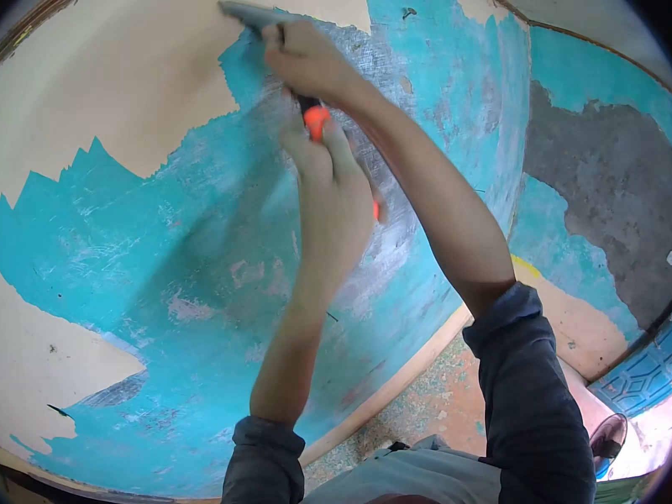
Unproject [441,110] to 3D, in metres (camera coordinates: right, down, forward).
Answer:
(0.266, -0.351, 0.535)

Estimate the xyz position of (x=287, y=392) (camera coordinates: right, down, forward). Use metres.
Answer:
(-0.054, 0.160, 0.259)

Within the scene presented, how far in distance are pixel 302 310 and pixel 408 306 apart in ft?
2.76

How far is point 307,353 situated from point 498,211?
57.92 inches

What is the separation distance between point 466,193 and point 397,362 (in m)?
1.31

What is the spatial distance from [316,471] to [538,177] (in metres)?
2.65

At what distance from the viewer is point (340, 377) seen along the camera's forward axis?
0.88 meters

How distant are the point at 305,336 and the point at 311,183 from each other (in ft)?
0.44

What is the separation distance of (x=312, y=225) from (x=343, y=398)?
1.09 meters

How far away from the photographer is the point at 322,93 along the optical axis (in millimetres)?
187

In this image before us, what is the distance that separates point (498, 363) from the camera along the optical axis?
195 mm

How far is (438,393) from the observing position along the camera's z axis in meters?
1.87

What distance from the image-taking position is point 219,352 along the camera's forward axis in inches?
17.63

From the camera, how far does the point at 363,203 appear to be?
18.1cm

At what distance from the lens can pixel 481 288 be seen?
233 millimetres

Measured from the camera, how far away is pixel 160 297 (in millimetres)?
314

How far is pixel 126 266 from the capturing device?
26.3 centimetres

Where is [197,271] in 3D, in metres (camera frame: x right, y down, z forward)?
(-0.208, 0.029, 0.349)
